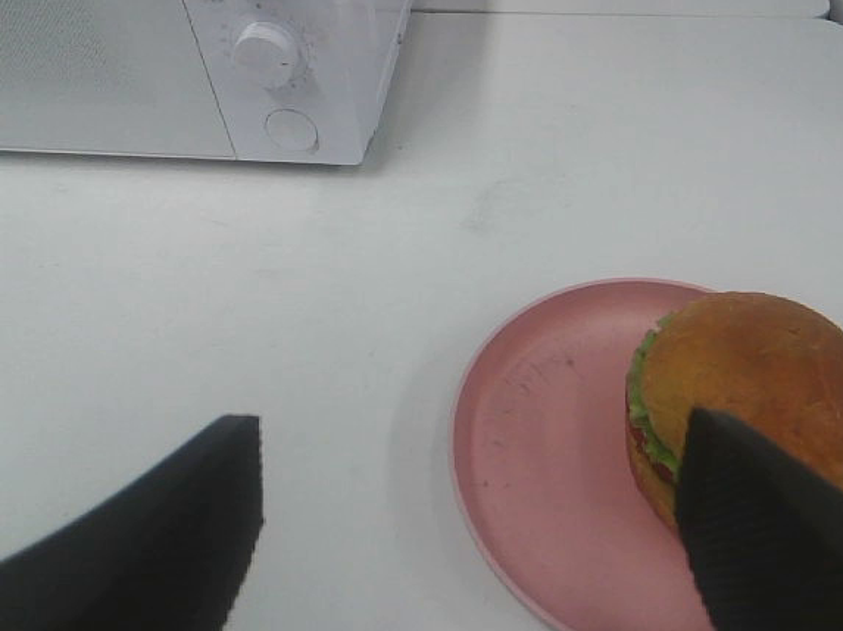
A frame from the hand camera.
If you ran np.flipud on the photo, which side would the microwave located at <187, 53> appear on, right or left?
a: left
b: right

a

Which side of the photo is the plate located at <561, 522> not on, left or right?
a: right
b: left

b

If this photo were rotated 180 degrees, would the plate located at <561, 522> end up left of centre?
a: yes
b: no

a

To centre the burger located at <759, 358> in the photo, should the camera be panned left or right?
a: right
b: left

a

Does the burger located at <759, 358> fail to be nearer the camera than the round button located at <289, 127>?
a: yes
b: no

b

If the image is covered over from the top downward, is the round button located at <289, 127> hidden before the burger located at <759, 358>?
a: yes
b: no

a

